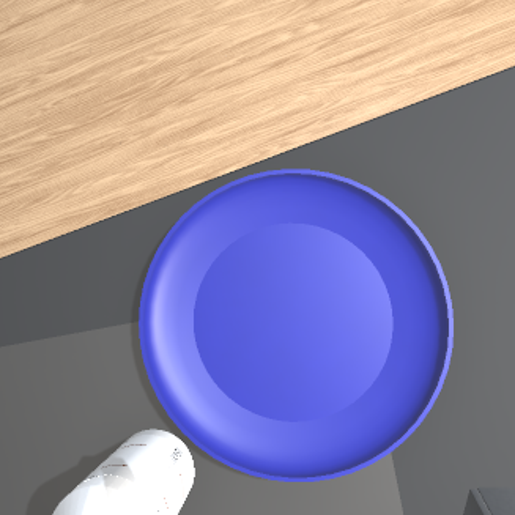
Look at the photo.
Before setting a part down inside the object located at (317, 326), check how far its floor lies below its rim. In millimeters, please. 23
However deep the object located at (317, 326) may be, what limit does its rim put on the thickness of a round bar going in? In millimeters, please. 237
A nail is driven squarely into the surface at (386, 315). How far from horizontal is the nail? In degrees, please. 88
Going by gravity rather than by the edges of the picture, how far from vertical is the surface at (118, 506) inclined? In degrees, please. 32
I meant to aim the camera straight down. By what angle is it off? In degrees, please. 6
